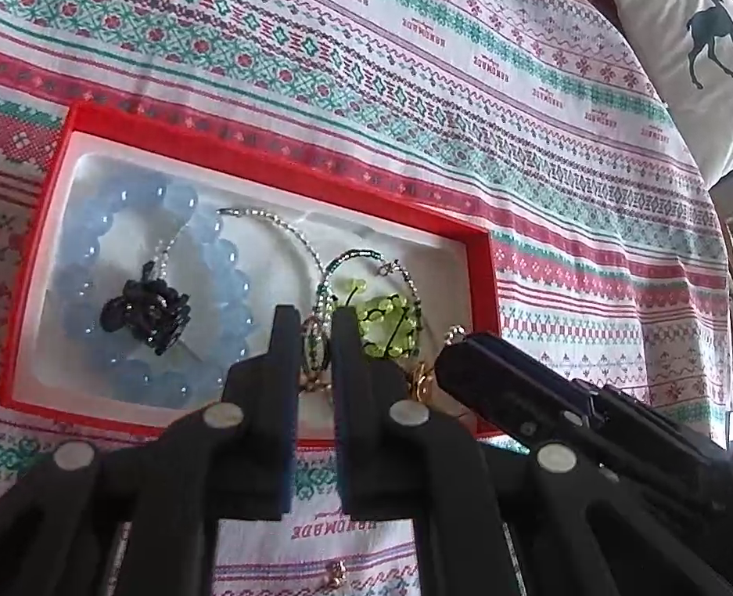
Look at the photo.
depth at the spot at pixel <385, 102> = 10 inches
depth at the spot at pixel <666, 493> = 4 inches
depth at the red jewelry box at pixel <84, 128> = 5 inches
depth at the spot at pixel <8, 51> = 5 inches
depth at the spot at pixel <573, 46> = 15 inches
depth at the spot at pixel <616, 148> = 16 inches
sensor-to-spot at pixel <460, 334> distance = 8 inches
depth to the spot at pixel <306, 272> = 7 inches
